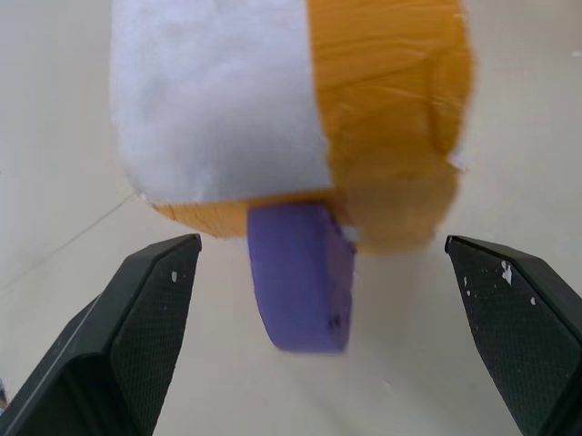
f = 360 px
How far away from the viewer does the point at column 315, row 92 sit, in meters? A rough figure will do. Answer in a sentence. The estimated depth of the point at column 315, row 92 from the camera is 0.08 meters.
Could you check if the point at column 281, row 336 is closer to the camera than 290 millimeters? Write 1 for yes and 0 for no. 1
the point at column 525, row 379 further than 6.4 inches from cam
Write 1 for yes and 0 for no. 0
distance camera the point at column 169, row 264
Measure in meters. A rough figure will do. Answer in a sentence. The camera is separated from the point at column 169, row 264 by 0.08 meters.
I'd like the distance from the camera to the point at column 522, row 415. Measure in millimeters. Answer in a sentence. The point at column 522, row 415 sits 70 millimeters from the camera.
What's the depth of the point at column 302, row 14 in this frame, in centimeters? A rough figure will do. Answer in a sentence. From the lens, the point at column 302, row 14 is about 8 centimeters away.
